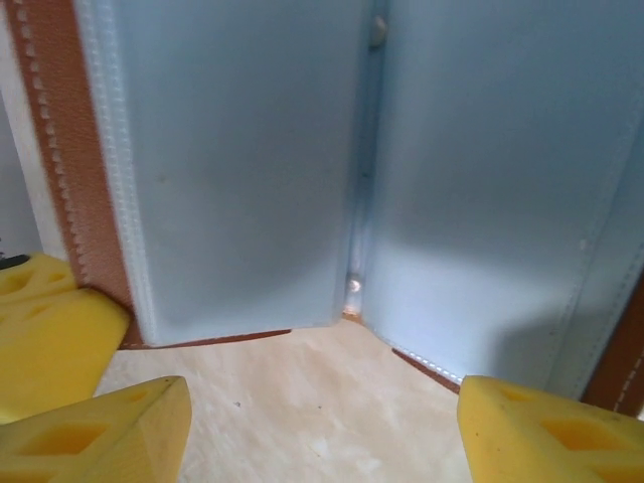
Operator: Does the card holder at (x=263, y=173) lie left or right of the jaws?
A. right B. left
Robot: B.
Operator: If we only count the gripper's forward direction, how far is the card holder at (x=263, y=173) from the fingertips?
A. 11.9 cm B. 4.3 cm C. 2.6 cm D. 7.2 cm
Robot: C.
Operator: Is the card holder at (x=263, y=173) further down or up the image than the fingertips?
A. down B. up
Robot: B.
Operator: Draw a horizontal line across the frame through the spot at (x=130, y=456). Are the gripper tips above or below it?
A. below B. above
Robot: B.
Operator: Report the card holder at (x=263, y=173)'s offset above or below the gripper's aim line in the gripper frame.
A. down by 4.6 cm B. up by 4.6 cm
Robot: B.
